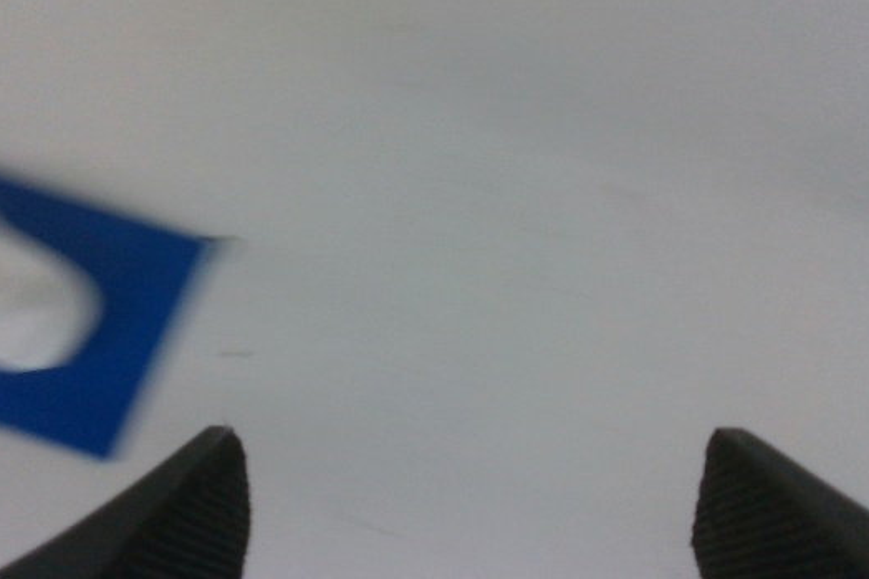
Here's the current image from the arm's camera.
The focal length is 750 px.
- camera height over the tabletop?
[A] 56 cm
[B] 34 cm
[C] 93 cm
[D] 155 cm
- B
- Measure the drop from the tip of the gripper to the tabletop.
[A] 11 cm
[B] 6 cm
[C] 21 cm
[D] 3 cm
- C
